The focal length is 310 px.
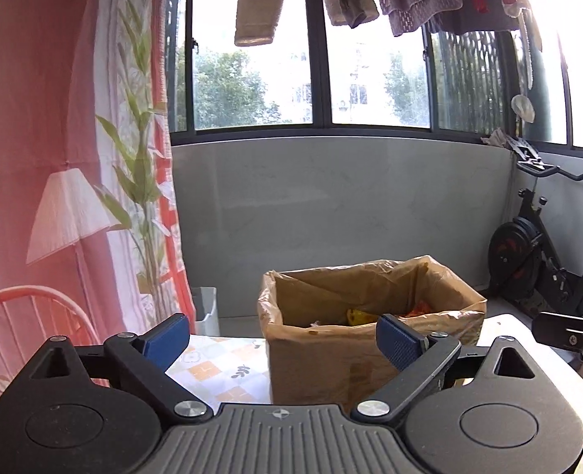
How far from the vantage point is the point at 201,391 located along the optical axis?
20.44 inches

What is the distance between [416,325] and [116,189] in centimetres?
58.6

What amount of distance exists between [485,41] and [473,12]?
3.334ft

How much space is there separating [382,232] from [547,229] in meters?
1.104

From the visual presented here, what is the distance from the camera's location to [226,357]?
0.629 meters

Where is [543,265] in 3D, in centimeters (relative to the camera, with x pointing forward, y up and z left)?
(129.7, -14.5, -140.4)

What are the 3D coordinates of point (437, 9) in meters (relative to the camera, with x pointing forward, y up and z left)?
(0.953, 0.977, -0.636)

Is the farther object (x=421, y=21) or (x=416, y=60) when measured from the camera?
(x=416, y=60)

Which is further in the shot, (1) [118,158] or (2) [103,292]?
(1) [118,158]

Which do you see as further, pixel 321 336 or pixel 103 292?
pixel 103 292

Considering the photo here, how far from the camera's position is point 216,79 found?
152.6 centimetres

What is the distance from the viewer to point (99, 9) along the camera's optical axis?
15.71 inches

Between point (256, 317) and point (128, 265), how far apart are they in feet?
4.105

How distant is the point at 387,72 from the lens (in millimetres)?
1631

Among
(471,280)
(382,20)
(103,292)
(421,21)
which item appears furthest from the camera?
(471,280)

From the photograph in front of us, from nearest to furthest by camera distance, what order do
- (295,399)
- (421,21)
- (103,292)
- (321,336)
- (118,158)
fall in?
(321,336) < (295,399) < (103,292) < (118,158) < (421,21)

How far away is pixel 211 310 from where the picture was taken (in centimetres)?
120.5

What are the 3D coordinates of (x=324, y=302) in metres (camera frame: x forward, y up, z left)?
(0.533, -0.114, -0.059)

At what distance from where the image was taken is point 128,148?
0.599 meters

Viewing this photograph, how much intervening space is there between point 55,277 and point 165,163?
1.723ft

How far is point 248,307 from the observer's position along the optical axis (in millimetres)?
1764

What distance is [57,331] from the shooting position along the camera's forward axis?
35.3 cm

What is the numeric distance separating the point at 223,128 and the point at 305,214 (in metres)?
0.651
